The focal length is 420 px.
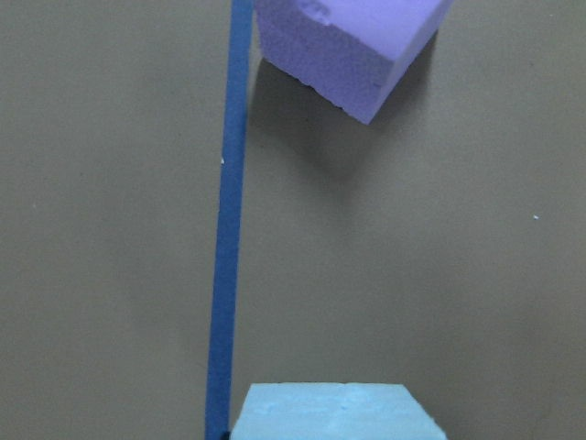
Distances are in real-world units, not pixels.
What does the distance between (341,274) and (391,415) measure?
0.195 ft

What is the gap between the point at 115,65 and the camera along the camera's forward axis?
19.2 cm

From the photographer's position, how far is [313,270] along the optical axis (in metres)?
0.18

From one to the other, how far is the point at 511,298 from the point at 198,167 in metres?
0.14

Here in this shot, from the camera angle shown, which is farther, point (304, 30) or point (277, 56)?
point (277, 56)

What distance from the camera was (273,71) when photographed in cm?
19.1

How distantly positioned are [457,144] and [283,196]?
3.15 inches

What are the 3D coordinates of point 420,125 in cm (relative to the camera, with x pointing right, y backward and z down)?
(5.7, -18.7, -4.1)

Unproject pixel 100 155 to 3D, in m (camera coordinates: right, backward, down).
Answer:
(-0.086, -0.187, -0.028)

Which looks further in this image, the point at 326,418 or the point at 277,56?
the point at 277,56

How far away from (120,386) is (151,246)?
59 mm

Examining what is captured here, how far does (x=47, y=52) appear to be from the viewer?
0.19 metres

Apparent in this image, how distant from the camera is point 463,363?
17.5cm

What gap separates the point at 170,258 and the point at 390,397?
0.10 metres

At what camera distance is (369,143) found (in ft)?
0.61

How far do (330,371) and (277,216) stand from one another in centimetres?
6.8

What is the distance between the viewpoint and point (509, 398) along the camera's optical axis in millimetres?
173

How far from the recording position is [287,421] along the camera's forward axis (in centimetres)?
12.8

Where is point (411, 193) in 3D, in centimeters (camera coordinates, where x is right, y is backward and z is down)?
(5.1, -18.4, -1.1)

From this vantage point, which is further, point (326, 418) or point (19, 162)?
point (19, 162)

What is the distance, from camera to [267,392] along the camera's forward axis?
0.16 metres
